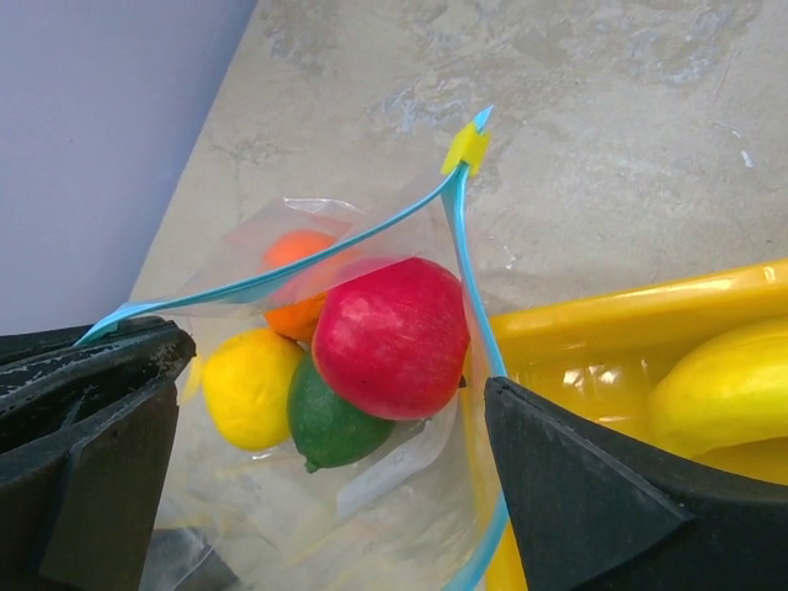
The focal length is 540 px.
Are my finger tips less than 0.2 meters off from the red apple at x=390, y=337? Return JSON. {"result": true}
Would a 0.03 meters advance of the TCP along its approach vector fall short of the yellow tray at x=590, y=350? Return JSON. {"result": true}
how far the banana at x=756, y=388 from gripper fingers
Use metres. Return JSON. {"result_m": 0.150}
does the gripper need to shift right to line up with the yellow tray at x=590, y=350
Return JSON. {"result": true}
